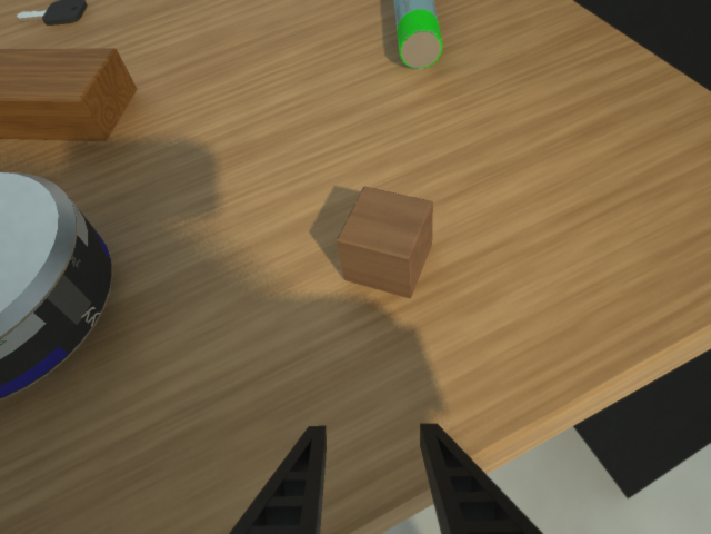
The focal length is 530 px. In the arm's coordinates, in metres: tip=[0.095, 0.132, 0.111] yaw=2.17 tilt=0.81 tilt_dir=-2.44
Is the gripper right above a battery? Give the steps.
Battery: at (418, 32)
Spot straight below the gripper: (386, 489)
Error right in the image ≈ 0.026 m
Error up in the image ≈ 0.198 m
Image right, in the arm's axes = (cos(yaw), sin(yaw)) = (cos(2.17), sin(2.17)) = (-0.564, 0.826)
Image up, in the arm's axes = (-sin(yaw), cos(yaw)) = (-0.826, -0.564)
Move = error right · image right + error up · image up = 0.026 · (-0.564, 0.826) + 0.198 · (-0.826, -0.564) = (-0.178, -0.090) m
New position = tip + move = (0.095, 0.132) + (-0.178, -0.090) = (-0.083, 0.042) m
Length of the move = √((-0.178)² + (-0.090)²) = 0.199 m
Lined up (within 0.02 m)? 0.199 ≥ 0.02, so no
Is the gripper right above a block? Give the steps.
Block: at (386, 240)
Spot straight below the gripper: (386, 489)
Error right in the image ≈ 0.005 m
Error up in the image ≈ 0.071 m
Image right, in the arm's axes = (cos(yaw), sin(yaw)) = (cos(2.17), sin(2.17)) = (-0.564, 0.826)
Image up, in the arm's axes = (-sin(yaw), cos(yaw)) = (-0.826, -0.564)
Move = error right · image right + error up · image up = 0.005 · (-0.564, 0.826) + 0.071 · (-0.826, -0.564) = (-0.061, -0.036) m
New position = tip + move = (0.095, 0.132) + (-0.061, -0.036) = (0.034, 0.096) m
Length of the move = √((-0.061)² + (-0.036)²) = 0.071 m
Lined up (within 0.02 m)? 0.071 ≥ 0.02, so no
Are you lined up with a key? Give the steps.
Key: at (58, 12)
Spot straight below the gripper: (386, 489)
Error right in the image ≈ -0.190 m
Error up in the image ≈ 0.289 m
Image right, in the arm's axes = (cos(yaw), sin(yaw)) = (cos(2.17), sin(2.17)) = (-0.564, 0.826)
Image up, in the arm's axes = (-sin(yaw), cos(yaw)) = (-0.826, -0.564)
Move = error right · image right + error up · image up = -0.190 · (-0.564, 0.826) + 0.289 · (-0.826, -0.564) = (-0.132, -0.320) m
New position = tip + move = (0.095, 0.132) + (-0.132, -0.320) = (-0.037, -0.188) m
Length of the move = √((-0.132)² + (-0.320)²) = 0.346 m
Lined up (within 0.02 m)? 0.346 ≥ 0.02, so no
